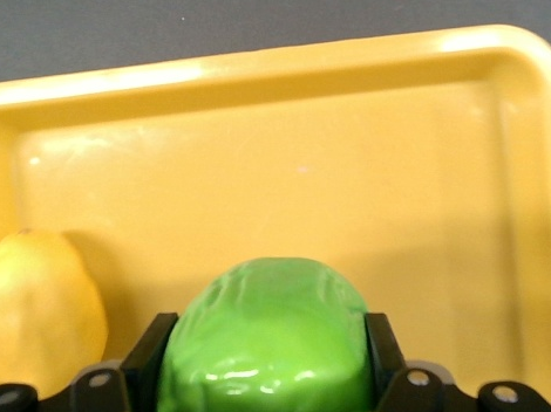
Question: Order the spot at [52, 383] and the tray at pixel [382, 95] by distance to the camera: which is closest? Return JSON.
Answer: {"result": "spot at [52, 383]"}

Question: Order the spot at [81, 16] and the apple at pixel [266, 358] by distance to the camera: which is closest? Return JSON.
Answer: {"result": "apple at pixel [266, 358]"}

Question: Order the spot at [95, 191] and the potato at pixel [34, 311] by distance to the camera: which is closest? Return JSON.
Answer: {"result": "potato at pixel [34, 311]"}

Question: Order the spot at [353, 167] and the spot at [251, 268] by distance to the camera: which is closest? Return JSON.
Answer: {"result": "spot at [251, 268]"}

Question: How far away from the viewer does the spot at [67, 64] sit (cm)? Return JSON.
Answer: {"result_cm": 26.6}

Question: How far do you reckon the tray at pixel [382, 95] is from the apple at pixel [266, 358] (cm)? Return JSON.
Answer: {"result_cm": 18.6}

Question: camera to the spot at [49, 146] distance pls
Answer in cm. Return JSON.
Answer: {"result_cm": 26.9}

